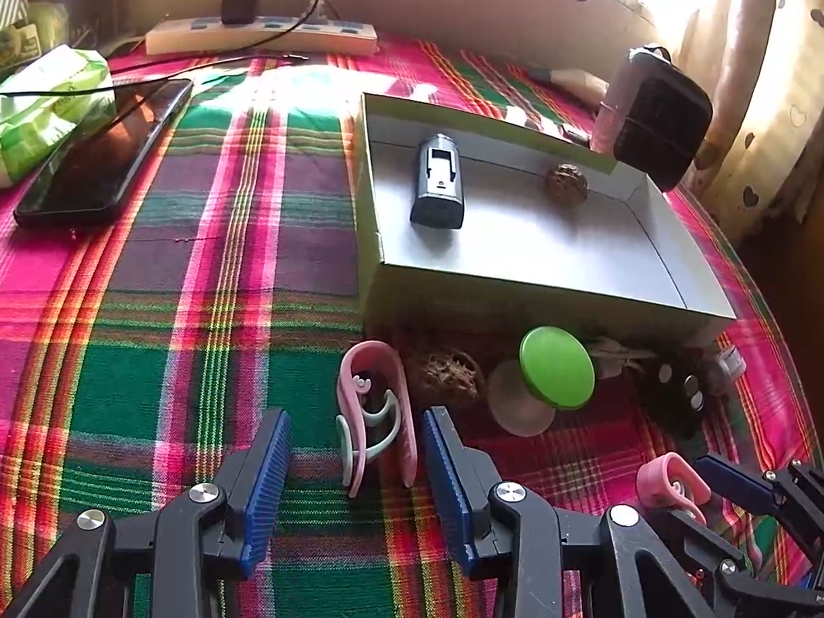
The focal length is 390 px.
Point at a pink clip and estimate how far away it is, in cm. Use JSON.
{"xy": [371, 355], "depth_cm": 13.3}
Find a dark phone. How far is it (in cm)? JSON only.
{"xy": [82, 180], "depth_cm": 16.6}
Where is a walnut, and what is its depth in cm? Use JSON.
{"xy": [565, 183], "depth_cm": 21.6}
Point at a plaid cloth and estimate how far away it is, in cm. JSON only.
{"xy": [64, 374], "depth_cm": 11.9}
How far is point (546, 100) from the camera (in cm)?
39.5
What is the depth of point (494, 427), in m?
0.14
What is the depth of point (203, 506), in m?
0.07
